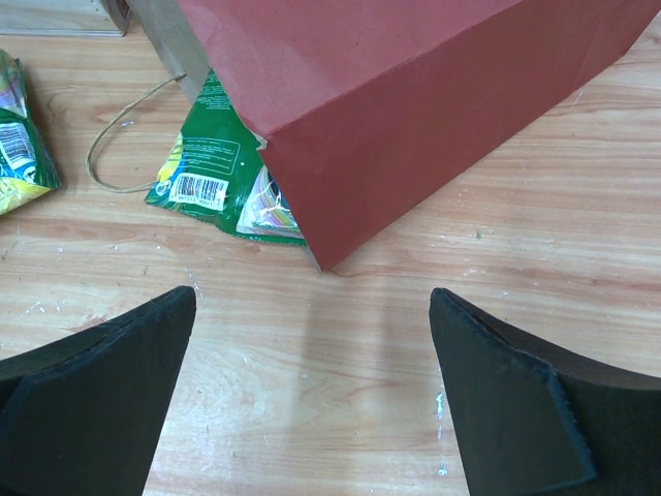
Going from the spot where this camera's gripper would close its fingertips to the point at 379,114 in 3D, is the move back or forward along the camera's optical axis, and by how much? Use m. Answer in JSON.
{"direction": "forward", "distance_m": 0.027}

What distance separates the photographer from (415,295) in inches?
9.48

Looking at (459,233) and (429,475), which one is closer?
(429,475)

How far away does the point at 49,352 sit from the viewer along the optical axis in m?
0.084

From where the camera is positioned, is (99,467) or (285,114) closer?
(99,467)

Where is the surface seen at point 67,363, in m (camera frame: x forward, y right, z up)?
(0.079, -0.051, -0.023)

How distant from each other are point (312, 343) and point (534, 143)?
197 millimetres

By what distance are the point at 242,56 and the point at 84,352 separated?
122mm

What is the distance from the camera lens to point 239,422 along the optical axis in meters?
0.225

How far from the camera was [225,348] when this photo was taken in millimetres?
239

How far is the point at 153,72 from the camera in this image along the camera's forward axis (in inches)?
12.27

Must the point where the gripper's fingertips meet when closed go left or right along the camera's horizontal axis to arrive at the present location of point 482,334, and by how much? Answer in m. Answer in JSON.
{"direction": "right", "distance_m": 0.045}

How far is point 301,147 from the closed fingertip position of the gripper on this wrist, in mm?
63

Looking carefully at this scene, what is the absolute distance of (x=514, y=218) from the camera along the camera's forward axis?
9.91 inches

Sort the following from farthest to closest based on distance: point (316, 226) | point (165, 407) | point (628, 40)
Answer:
point (628, 40)
point (316, 226)
point (165, 407)

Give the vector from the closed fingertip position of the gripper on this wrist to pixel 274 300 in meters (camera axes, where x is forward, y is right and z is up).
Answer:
(0.097, -0.026, -0.014)

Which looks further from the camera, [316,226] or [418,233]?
[418,233]

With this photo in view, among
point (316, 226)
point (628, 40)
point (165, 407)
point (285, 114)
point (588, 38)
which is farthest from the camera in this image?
point (628, 40)

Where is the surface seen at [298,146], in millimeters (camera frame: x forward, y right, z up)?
(165, -12, 41)

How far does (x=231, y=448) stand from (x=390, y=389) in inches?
3.70

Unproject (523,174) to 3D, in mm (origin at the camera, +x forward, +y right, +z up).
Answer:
(261, 128, 47)

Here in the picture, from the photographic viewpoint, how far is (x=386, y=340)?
234mm

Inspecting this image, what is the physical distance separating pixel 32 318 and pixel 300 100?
0.744 ft

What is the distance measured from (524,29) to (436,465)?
0.221 m

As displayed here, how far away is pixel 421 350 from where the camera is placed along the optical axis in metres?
0.230

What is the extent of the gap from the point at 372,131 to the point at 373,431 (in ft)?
0.516

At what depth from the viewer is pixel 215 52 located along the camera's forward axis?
0.509 ft
